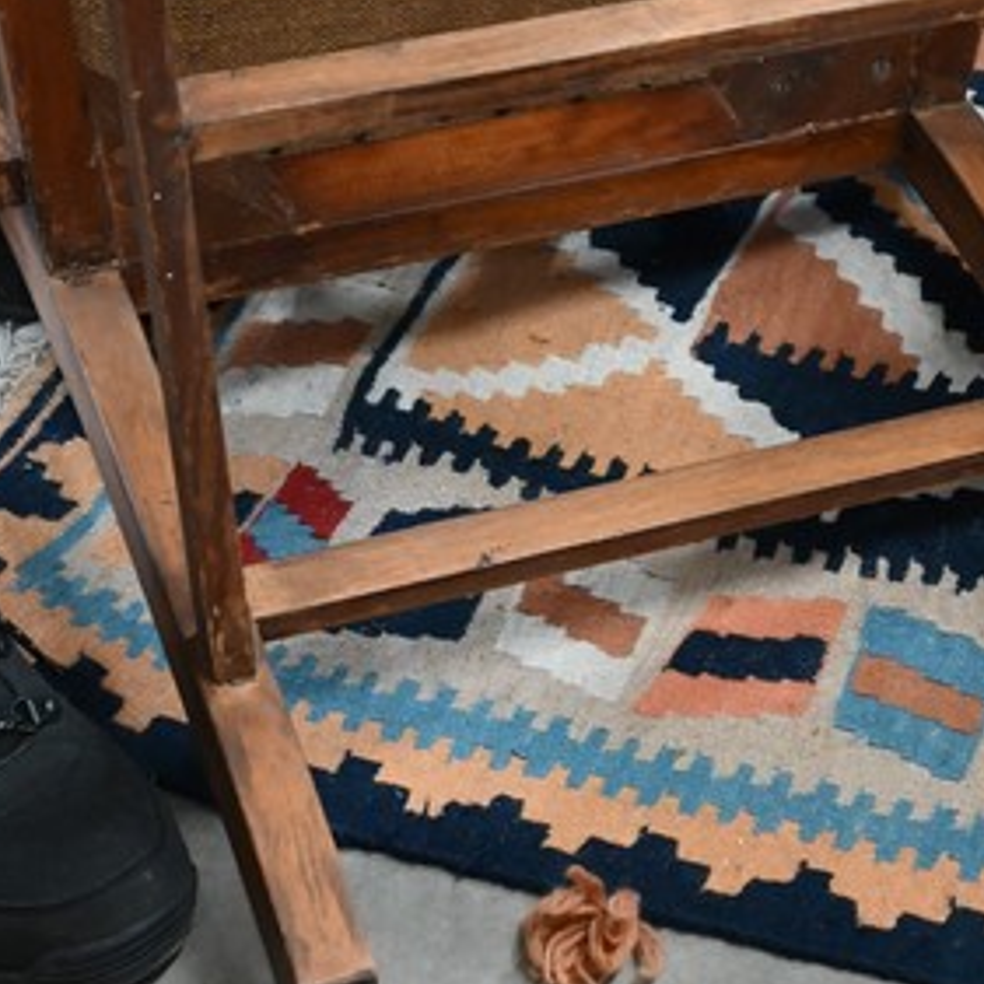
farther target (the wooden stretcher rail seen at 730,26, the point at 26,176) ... The point at 26,176.
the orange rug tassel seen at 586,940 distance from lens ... 138 cm.
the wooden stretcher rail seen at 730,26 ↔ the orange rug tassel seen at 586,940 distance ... 37 cm.
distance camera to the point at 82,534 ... 153 cm.
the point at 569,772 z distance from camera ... 144 cm.
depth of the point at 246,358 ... 160 cm.
